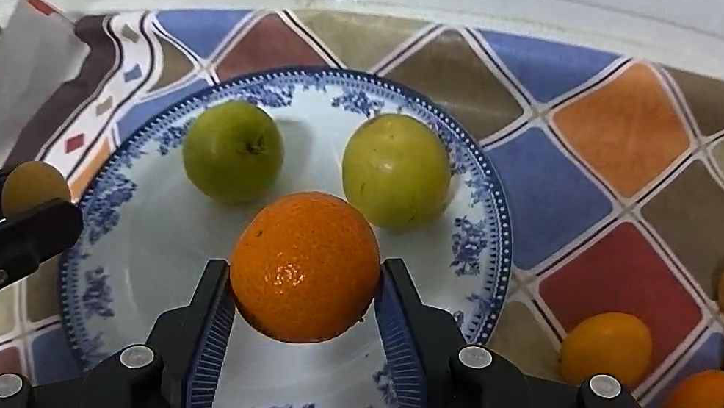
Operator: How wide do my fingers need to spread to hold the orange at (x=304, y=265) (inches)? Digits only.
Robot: 1.4
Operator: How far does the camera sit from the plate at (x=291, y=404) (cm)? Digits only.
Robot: 15.1
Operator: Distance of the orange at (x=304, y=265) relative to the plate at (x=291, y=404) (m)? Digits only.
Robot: 0.087
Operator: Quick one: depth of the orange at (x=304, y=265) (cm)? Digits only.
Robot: 10.0
